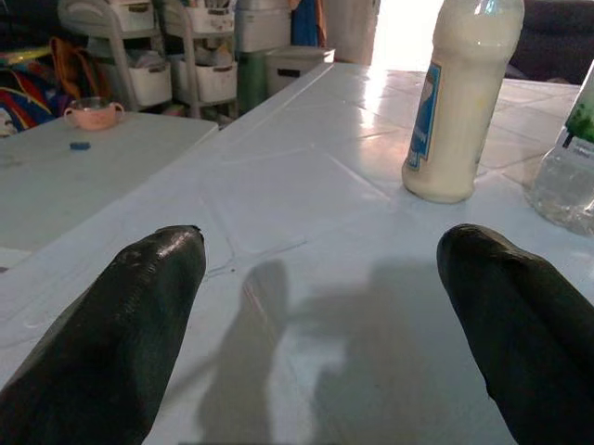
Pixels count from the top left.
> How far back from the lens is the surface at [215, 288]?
18.0 cm.
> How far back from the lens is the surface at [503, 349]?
7.3 cm.
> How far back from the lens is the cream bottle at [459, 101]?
21.9 cm.
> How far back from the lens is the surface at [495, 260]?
7.6 cm.
